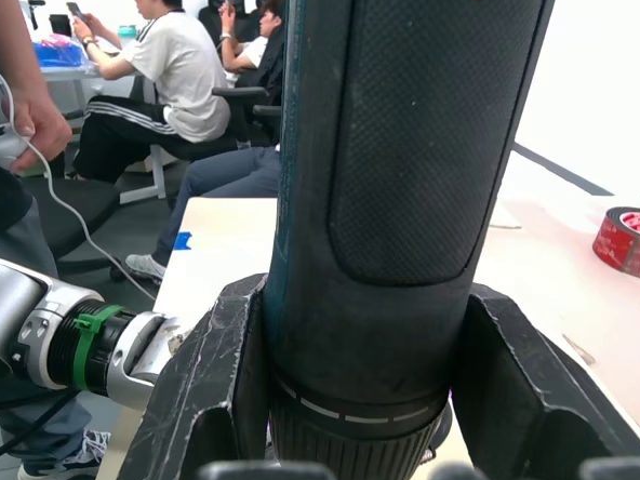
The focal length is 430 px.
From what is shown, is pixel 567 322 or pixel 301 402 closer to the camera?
pixel 301 402

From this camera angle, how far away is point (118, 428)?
0.976 feet

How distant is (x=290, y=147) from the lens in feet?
0.202

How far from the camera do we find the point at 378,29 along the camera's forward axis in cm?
5.1

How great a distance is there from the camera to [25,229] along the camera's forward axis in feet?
2.315

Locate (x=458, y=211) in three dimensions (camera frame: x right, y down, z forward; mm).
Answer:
(20, -4, 60)

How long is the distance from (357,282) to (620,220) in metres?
0.610

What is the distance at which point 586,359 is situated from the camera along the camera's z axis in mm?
389

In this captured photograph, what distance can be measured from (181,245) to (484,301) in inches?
19.46

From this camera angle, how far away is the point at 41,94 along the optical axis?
566 millimetres

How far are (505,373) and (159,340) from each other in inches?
9.60

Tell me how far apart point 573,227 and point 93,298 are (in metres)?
0.659

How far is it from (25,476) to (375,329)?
124.2 cm

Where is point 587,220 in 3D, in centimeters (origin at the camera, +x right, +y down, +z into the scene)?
(43.5, -3.2, 68.0)

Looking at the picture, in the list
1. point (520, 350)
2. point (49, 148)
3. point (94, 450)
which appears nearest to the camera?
point (520, 350)

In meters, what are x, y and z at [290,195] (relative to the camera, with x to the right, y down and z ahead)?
(-0.004, -0.007, 0.063)

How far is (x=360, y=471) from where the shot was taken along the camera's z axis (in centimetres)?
8.0

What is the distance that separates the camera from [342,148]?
0.056 metres

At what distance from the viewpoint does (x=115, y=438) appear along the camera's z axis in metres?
0.291

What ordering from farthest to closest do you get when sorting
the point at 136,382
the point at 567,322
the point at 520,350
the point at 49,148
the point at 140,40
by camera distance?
the point at 140,40 → the point at 49,148 → the point at 567,322 → the point at 136,382 → the point at 520,350

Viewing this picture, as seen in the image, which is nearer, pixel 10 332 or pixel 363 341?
pixel 363 341

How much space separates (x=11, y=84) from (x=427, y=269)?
2.198 ft

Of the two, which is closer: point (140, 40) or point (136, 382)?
point (136, 382)
